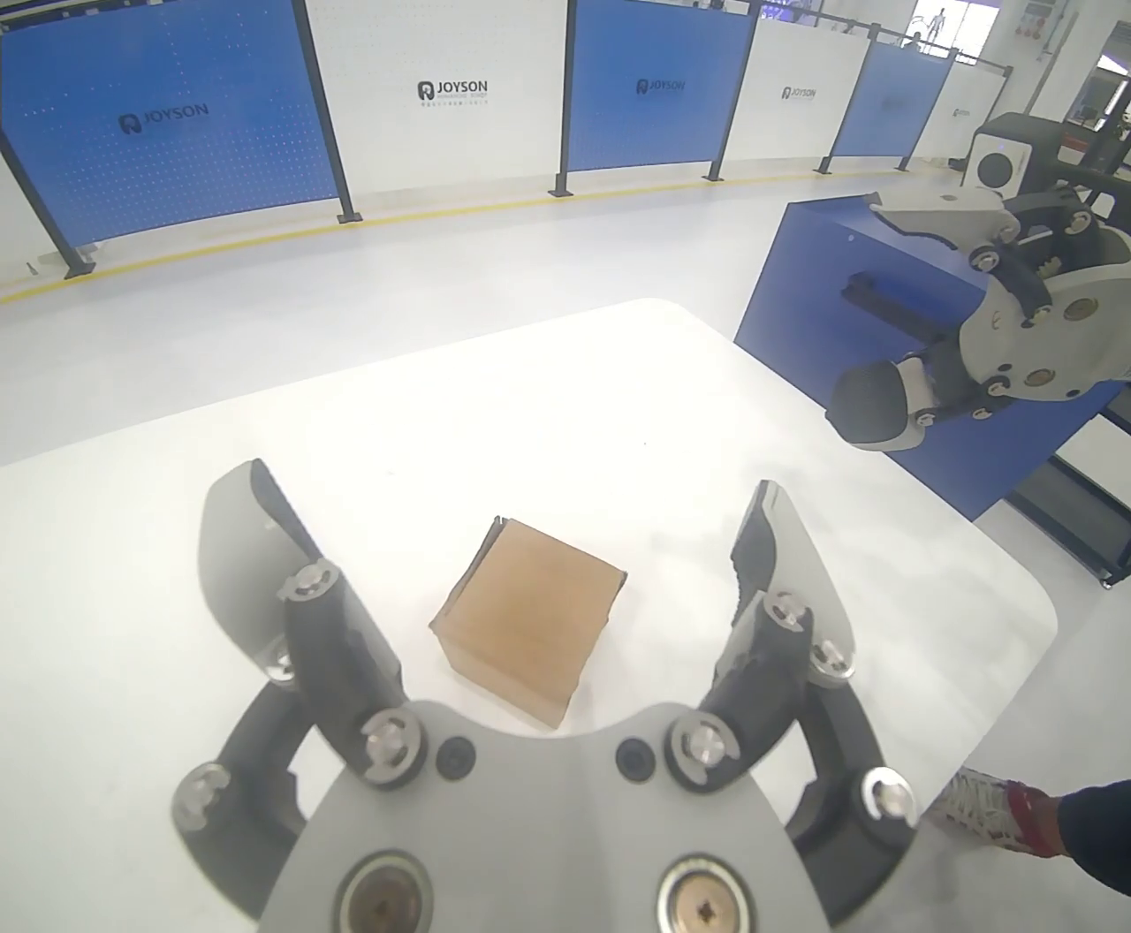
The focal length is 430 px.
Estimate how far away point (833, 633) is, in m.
0.08
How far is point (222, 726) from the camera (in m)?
0.25
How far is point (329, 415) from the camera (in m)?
0.45
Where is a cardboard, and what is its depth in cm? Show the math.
Position in the image: (519, 623)
Edges: (457, 584), (590, 650)
Size in pixels = √((590 − 457)² + (650 − 584)²) = 148 px
Actual size ≈ 8.3 cm
Depth = focal length × actual size / size in pixels = 430 × 8.3 / 148 = 24.1 cm
